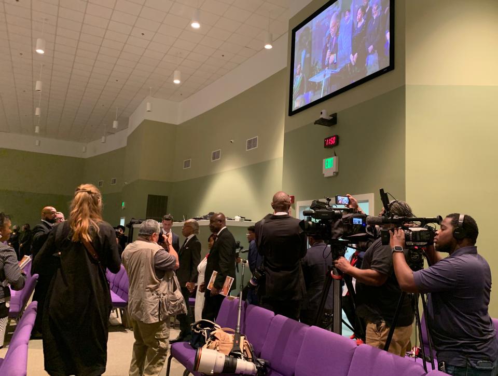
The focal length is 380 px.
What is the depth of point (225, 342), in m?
2.576
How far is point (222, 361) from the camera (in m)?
2.342
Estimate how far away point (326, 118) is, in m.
5.129
